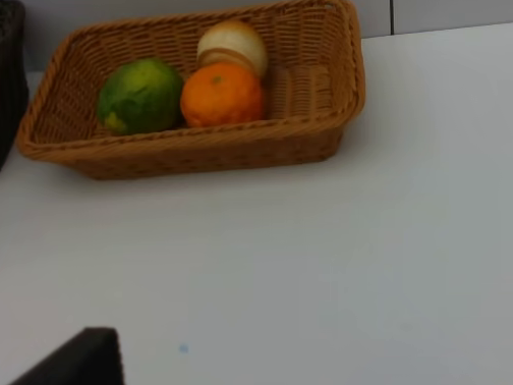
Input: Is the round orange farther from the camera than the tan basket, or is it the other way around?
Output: The tan basket.
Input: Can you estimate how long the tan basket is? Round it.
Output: 0.30 m.
